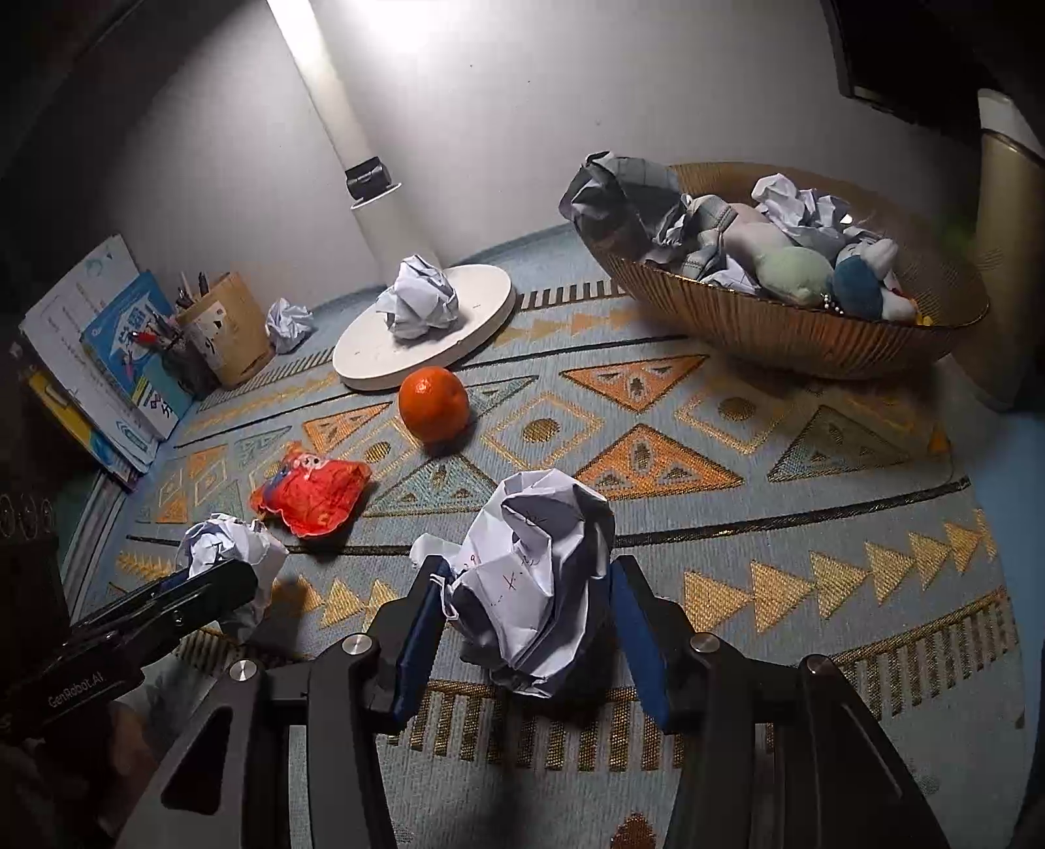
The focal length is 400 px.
Please tell me the depth of the orange at [433, 399] as seen from the camera. Give it in m. Answer: around 0.195 metres
Does a 0.017 metres opening suffice to grasp the orange at [433, 399] across its width? Answer: no
ok so the woven brown basket at [818, 343] and the red wrapper at [313, 494], which one is further away from the camera in this shot Answer: the red wrapper
